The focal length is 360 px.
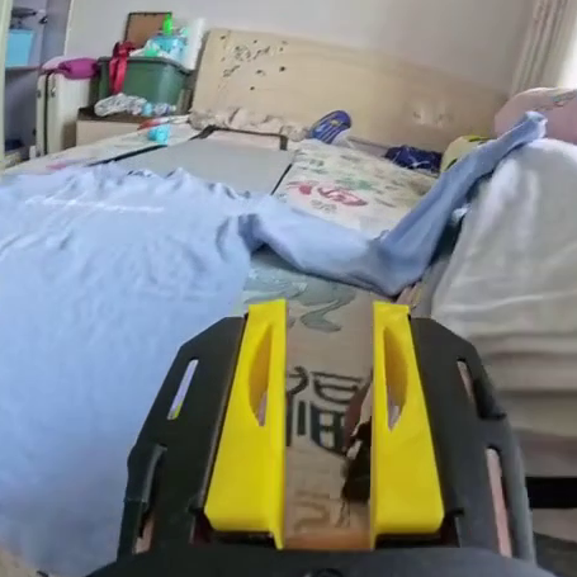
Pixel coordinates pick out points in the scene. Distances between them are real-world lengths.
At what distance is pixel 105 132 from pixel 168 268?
1863mm

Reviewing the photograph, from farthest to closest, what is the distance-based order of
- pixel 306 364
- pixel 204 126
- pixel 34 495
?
pixel 204 126 → pixel 306 364 → pixel 34 495

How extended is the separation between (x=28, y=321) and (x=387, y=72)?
235.7cm

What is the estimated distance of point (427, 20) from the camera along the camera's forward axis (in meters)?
1.838

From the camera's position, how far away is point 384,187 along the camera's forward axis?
1.242 meters

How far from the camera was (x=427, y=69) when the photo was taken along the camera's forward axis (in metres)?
1.965

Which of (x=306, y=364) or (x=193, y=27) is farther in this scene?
(x=193, y=27)

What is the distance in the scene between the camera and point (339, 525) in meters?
0.227

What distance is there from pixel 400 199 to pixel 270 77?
1512 mm

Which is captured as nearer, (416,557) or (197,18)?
(416,557)

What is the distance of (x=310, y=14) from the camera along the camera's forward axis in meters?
1.927

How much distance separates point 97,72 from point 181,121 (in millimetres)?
817

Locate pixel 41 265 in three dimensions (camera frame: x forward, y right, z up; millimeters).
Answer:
(411, -322, 34)

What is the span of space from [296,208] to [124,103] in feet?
5.620

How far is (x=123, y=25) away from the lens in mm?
2017

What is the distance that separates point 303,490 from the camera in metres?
0.247

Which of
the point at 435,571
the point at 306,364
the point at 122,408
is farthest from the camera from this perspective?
the point at 306,364

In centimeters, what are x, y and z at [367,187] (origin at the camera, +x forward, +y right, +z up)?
(117.0, 26.0, 34.4)

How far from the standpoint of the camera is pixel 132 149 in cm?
121.6

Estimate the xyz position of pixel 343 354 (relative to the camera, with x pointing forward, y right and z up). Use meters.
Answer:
(0.385, 0.059, -0.072)

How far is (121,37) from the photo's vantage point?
204.9cm

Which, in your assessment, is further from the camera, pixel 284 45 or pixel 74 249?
pixel 284 45

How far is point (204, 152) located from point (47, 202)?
73.4 cm
